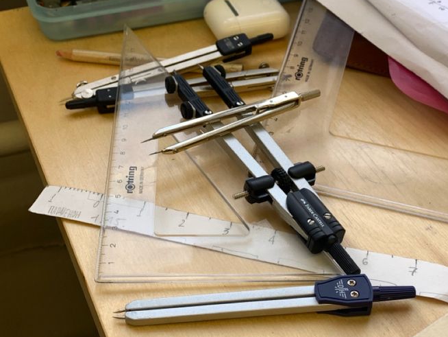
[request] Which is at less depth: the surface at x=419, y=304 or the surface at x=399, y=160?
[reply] The surface at x=419, y=304.
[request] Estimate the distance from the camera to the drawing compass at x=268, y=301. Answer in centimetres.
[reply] 46.5 centimetres.
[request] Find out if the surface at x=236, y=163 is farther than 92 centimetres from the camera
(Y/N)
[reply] N.
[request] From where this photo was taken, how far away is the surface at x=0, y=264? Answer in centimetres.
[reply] 82.1 centimetres.
